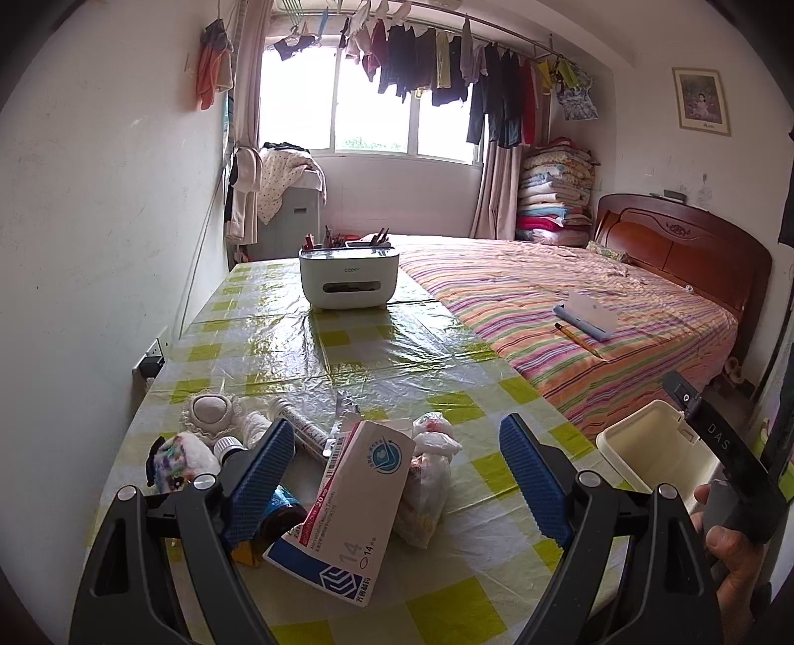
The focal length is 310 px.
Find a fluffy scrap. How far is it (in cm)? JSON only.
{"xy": [179, 462], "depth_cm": 19.0}
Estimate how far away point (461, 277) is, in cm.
90.0
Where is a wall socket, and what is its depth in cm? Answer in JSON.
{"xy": [160, 348], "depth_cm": 69.3}
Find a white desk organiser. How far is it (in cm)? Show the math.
Pixel: (348, 278)
Opposite edges: (300, 281), (397, 274)
Span in pixels = √((397 − 300)² + (281 − 274)²) = 97 px
Physical span ≈ 19.4 cm
Depth = focal length × physical span ÷ span in pixels = 310 × 19.4 ÷ 97 = 62.0 cm
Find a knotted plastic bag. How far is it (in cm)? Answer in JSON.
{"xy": [427, 477], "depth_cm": 21.4}
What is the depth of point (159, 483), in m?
0.175
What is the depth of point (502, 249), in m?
1.384
